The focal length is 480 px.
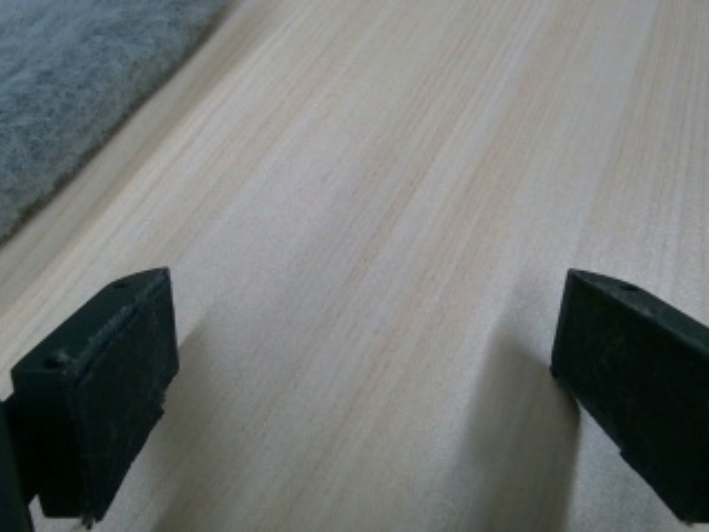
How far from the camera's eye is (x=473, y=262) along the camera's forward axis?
0.395ft

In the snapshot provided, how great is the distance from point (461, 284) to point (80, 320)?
8.2 cm

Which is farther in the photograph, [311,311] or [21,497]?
[311,311]

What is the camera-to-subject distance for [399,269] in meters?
0.118

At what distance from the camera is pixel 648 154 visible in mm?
140

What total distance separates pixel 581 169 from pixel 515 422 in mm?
74

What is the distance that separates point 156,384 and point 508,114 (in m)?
0.120

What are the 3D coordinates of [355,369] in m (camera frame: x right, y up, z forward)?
(0.000, -0.023, 0.106)

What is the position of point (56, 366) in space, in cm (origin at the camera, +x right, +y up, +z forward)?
(-3.8, -1.3, 5.9)

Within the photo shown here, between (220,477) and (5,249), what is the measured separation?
0.255 feet

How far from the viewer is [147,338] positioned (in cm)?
7.7

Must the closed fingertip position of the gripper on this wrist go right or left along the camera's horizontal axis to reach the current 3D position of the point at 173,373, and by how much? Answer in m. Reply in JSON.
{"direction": "left", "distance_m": 0.040}

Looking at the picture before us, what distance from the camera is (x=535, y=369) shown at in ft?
0.358

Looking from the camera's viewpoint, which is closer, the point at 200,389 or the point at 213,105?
the point at 200,389

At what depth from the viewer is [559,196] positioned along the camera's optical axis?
0.131 meters

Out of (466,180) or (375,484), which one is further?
(466,180)

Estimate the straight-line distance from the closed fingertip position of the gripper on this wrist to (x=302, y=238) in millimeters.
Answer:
22

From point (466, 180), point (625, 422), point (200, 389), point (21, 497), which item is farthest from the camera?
point (466, 180)

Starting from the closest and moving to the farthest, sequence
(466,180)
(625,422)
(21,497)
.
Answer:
(21,497), (625,422), (466,180)

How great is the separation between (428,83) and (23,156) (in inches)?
4.53

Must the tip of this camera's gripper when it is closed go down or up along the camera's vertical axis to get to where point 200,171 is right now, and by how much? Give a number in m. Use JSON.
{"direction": "up", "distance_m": 0.033}

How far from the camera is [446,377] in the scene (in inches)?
4.20

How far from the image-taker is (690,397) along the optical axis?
0.066 meters

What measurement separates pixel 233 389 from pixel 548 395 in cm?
6.8

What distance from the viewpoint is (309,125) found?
0.137m

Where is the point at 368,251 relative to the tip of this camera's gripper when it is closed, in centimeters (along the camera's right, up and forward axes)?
(0.1, 1.1, 0.6)

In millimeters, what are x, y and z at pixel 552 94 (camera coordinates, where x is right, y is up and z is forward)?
(60, 52, 149)
